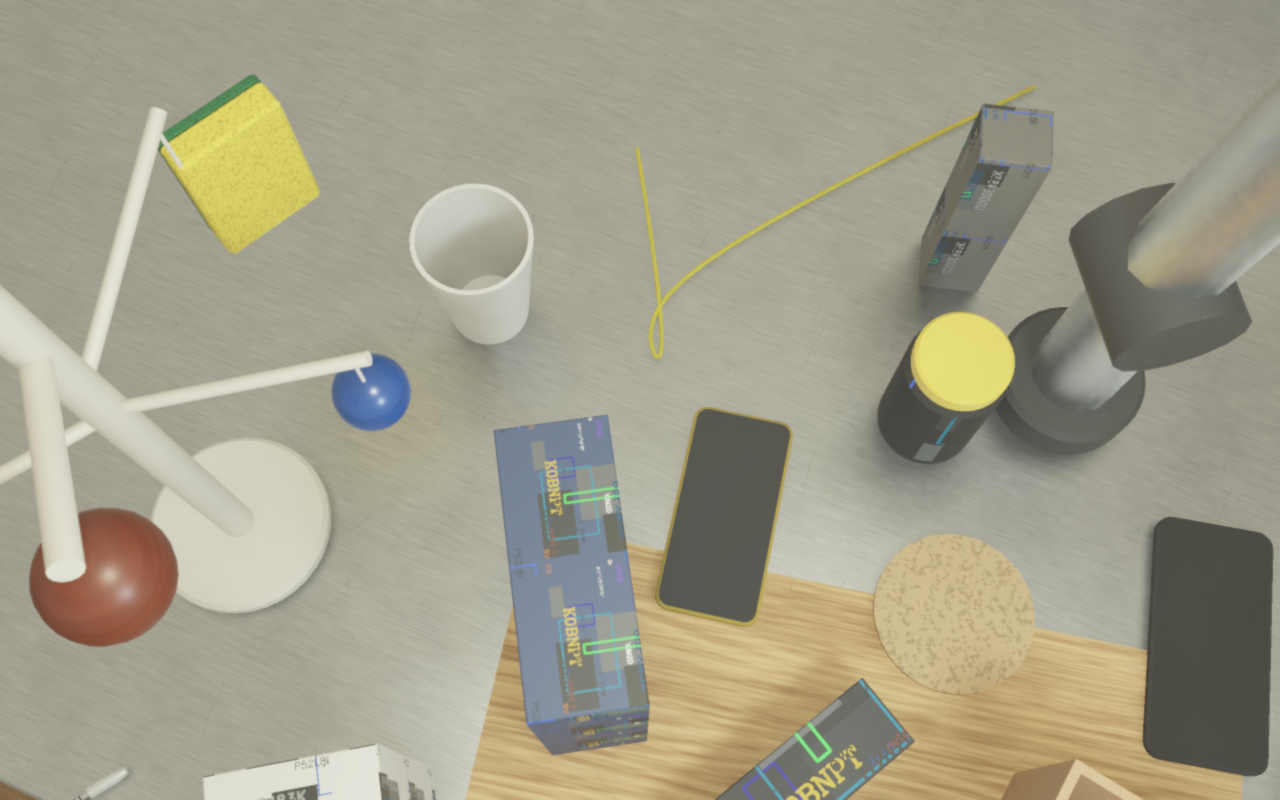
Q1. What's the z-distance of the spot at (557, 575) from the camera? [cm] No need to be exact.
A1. 64

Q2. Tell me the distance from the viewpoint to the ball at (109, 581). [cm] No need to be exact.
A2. 50

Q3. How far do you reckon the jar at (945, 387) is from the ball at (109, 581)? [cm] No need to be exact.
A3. 47

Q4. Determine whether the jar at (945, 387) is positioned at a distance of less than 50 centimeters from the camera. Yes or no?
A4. no

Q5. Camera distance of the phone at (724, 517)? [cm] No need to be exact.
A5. 85

